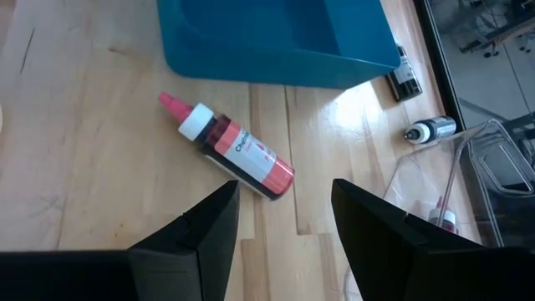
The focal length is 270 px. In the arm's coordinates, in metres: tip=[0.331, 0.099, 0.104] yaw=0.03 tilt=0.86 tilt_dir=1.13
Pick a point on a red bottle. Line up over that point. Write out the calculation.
Red bottle: at (236, 157)
Where the gripper would land: (208, 224)
Offset right in the picture ≈ 0.008 m
Offset up in the picture ≈ 0.045 m
Picture right, in the arm's axes = (cos(yaw), sin(yaw)) = (cos(0.03), sin(0.03)) = (1.000, 0.030)
Picture up, in the arm's axes = (-sin(yaw), cos(yaw)) = (-0.030, 1.000)
Move = offset right · picture right + offset up · picture up = 0.008 · (1.000, 0.030) + 0.045 · (-0.030, 1.000) = (0.007, 0.045) m
Target = tip + move = (0.331, 0.099) + (0.007, 0.045) = (0.338, 0.144) m
Length of the move = √(0.007² + 0.045²) = 0.046 m
Lined up before moving (within 0.02 m)? 0.046 ≥ 0.02, so no
